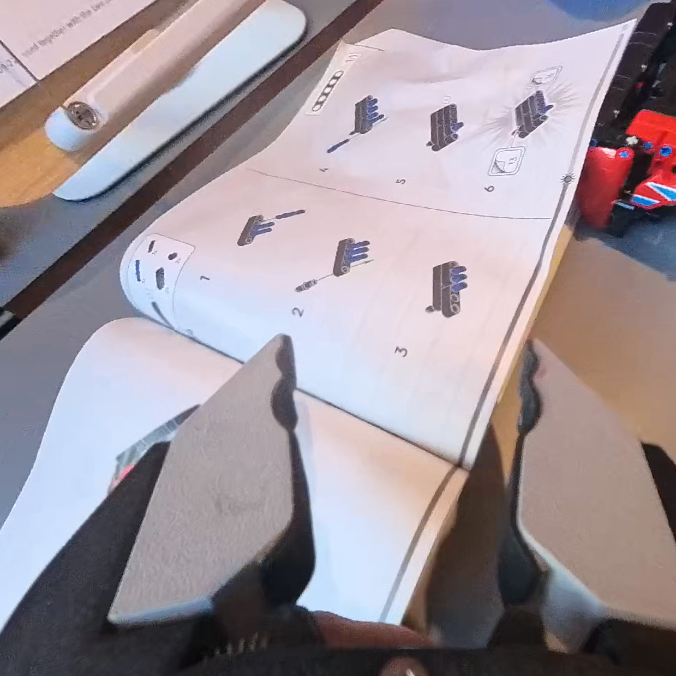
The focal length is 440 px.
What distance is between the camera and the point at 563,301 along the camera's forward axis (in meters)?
0.21

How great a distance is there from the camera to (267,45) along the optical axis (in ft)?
1.19

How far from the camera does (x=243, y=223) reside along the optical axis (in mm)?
242

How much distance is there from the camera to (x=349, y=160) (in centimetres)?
27.3

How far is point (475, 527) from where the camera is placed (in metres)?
0.18

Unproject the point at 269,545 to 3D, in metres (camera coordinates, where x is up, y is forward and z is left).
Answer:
(-0.033, 0.069, 0.010)

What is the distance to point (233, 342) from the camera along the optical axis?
0.706ft

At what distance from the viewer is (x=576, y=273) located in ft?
0.71

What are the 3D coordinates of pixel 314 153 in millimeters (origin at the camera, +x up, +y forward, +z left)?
(110, 286, 10)

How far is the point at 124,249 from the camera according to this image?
311 millimetres

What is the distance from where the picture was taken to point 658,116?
0.615ft
